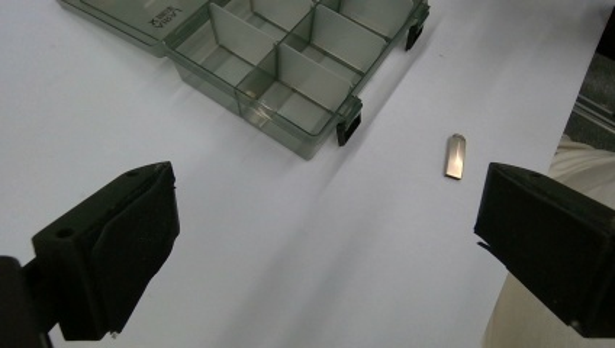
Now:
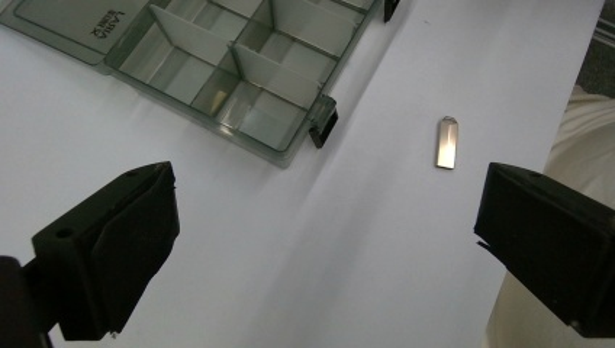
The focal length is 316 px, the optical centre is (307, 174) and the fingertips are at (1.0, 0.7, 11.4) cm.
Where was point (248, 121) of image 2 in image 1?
[283, 110]
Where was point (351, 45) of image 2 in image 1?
[377, 64]
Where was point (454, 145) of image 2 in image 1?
[461, 158]
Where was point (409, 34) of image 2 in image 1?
[426, 63]
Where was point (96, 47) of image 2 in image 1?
[152, 34]
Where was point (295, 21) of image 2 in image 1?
[330, 36]
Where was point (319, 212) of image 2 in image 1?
[336, 203]
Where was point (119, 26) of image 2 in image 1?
[176, 20]
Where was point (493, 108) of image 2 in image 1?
[497, 131]
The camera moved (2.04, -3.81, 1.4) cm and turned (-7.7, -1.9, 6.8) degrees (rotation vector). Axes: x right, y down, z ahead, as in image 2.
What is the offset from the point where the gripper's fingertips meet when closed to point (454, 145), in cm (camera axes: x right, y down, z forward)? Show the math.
Same point in image 1: (461, 158)
Lens distortion: small
Without the rotation = (461, 158) rotated by (7.7, 1.9, -6.8) degrees = (472, 95)
Parallax in y = 95 - 145 = -50 px
Pixels from centre = 95 - 174 = -79 px
Depth = (focal length × move down - pixels from centre × move ahead) / parallax = (316 × (-3.81) - (-79) × 1.4) / (-50) = (-1203.96 - (-110.6)) / (-50) = -1093.36 / (-50) = 21.9 cm
Right of the camera = (x - centre x) × depth / focal length = (454 - 307) × 21.9 / 316 = 10.2 cm
Down from the camera = (y - centre y) × depth / focal length = (145 - 174) × 21.9 / 316 = -2.0 cm
Offset = (right, down, depth) - fingertips = (10.2, -2.0, 21.9) - (1.0, 0.7, 11.4) = (9.2, -2.7, 10.5) cm
Between the fingers? no
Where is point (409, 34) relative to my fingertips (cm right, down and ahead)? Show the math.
Same point in image 1: (426, 63)
Lens distortion: small
Without the rotation = (426, 63) rotated by (7.7, 1.9, -6.8) degrees = (428, -5)
Parallax in y = -5 - 34 = -39 px
Pixels from centre = -5 - 174 = -179 px
Depth = (focal length × move down - pixels from centre × move ahead) / parallax = (316 × (-3.81) - (-179) × 1.4) / (-39) = (-1203.96 - (-250.6)) / (-39) = -953.36 / (-39) = 24.4 cm
Right of the camera = (x - centre x) × depth / focal length = (409 - 307) × 24.4 / 316 = 7.9 cm
Down from the camera = (y - centre y) × depth / focal length = (34 - 174) × 24.4 / 316 = -10.8 cm
Offset = (right, down, depth) - fingertips = (7.9, -10.8, 24.4) - (1.0, 0.7, 11.4) = (6.9, -11.5, 13.0) cm
Between the fingers? no
